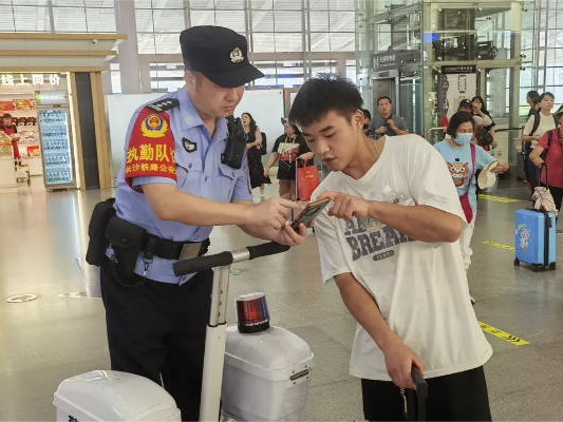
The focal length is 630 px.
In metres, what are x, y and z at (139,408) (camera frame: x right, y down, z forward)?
(-0.35, 0.49, 1.56)

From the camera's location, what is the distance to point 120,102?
14982mm

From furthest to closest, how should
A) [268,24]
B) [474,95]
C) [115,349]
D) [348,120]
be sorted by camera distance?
[268,24], [474,95], [115,349], [348,120]

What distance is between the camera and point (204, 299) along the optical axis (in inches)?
79.1

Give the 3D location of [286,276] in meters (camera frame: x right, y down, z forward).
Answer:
(0.05, 0.62, 5.90)

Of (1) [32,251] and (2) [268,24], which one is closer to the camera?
(1) [32,251]

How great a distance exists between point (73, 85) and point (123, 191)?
511 inches

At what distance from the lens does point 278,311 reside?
485cm

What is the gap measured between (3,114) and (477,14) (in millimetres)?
11783

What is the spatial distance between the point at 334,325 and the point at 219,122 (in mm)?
2735

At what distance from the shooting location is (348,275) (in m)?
1.75

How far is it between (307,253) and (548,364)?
3.47 metres

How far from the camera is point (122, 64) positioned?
58.7ft

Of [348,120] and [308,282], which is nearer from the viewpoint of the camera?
[348,120]

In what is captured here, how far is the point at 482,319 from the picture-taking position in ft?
14.8

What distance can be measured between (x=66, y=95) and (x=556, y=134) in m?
11.5

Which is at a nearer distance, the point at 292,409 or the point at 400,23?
the point at 292,409

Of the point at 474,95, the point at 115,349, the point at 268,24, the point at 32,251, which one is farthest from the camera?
the point at 268,24

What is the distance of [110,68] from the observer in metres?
18.2

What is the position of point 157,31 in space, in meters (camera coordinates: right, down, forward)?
(-3.59, -5.23, 18.22)

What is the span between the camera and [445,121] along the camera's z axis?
1153cm

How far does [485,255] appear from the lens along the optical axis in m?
6.38

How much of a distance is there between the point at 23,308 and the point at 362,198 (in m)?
4.41
